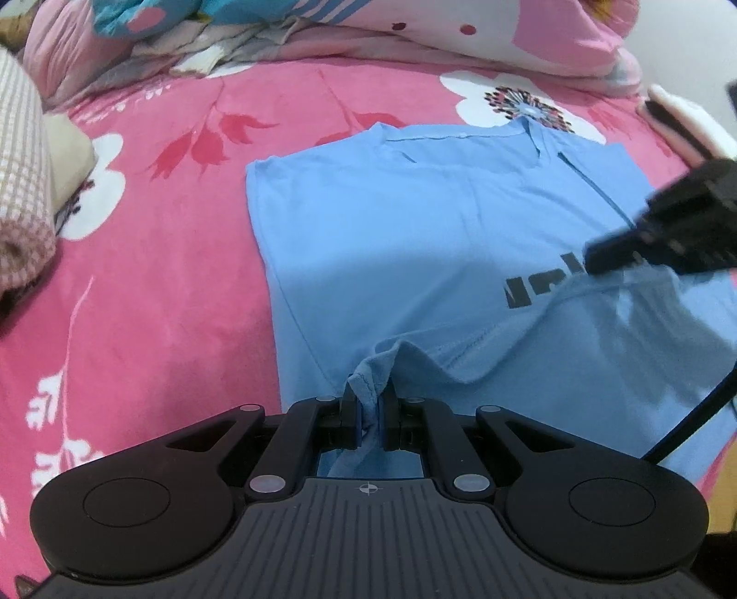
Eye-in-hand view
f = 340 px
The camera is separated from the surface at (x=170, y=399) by 144mm.
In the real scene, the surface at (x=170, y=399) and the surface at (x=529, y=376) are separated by 175mm, point to point.
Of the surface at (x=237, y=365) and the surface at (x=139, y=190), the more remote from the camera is the surface at (x=139, y=190).
